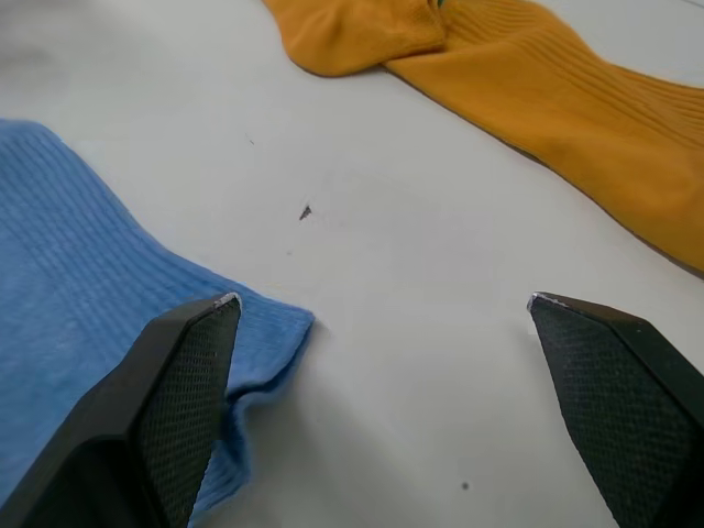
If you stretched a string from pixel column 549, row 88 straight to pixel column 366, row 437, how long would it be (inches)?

5.7 in.

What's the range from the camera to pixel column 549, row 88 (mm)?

165 mm.

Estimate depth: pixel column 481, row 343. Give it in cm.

12.1 cm.

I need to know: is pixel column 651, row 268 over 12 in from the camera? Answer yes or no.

No.

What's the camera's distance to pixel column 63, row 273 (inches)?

5.7 in.

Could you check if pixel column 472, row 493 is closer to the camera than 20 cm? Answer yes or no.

Yes.

